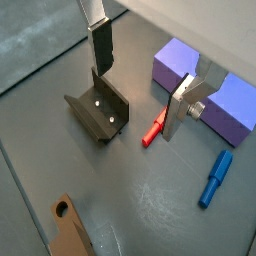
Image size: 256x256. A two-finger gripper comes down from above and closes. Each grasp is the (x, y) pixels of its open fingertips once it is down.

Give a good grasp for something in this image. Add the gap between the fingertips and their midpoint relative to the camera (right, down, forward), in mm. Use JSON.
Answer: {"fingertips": [[203, 169], [225, 190]], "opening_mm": 45, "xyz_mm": [170, 74, 295]}

